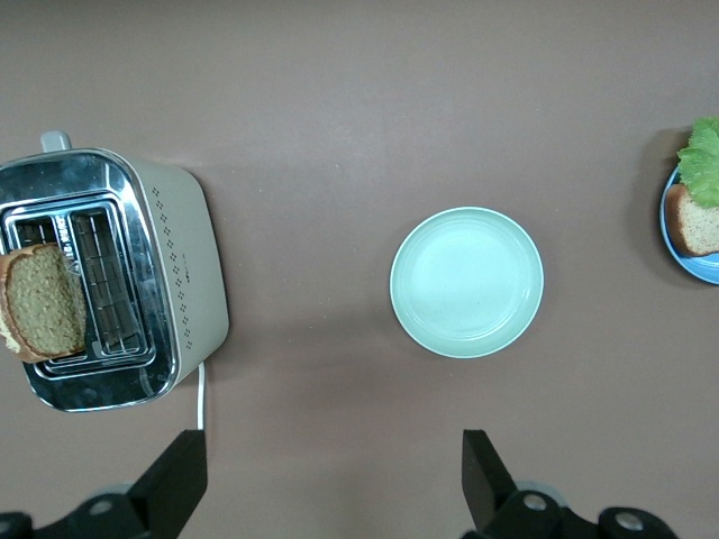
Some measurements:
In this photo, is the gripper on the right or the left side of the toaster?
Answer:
Right
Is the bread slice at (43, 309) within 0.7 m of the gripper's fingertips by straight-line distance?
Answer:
Yes
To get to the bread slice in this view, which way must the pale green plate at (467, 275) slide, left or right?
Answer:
Left
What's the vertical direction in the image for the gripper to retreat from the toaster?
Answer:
Down
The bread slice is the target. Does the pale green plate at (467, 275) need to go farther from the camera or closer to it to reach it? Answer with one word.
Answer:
Closer
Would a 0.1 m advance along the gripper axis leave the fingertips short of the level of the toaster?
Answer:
Yes
